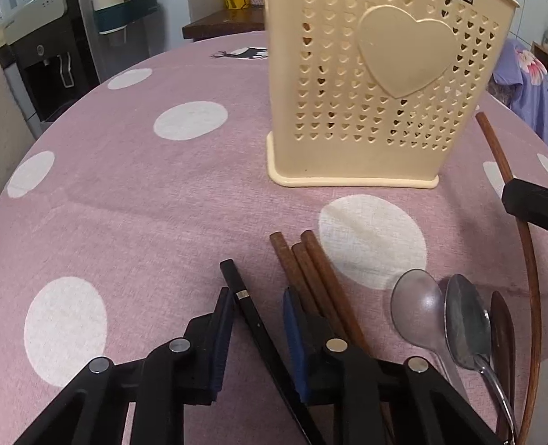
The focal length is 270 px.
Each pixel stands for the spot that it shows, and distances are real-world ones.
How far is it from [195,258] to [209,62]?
1.018 feet

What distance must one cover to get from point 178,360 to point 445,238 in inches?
6.64

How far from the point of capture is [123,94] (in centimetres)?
27.6

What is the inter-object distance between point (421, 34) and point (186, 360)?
163 millimetres

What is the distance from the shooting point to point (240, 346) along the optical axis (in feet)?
0.377

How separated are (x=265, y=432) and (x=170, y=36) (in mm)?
890

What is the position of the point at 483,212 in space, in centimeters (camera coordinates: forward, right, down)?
(16.9, 16.9, -0.9)

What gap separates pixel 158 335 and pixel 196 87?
26.3 cm

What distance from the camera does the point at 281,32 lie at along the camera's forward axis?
97 millimetres

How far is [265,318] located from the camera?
0.124m

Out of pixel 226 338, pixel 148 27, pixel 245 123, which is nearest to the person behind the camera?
pixel 226 338

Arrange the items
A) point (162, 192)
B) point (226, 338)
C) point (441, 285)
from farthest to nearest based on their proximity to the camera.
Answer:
point (162, 192)
point (441, 285)
point (226, 338)

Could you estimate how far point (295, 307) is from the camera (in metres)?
0.099

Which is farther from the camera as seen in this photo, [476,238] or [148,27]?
[148,27]

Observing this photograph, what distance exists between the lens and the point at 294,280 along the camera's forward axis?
5.17 inches

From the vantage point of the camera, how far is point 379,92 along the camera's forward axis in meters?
0.121

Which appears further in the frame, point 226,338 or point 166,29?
point 166,29

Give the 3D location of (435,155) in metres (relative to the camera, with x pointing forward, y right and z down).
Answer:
(0.158, 0.113, -0.046)

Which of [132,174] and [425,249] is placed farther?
[132,174]

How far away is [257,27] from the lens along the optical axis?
527 mm

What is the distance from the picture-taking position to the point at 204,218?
15.9 centimetres

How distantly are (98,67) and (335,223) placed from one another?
0.698 metres

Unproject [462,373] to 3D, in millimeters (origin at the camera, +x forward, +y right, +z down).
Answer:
(101, 103, 80)
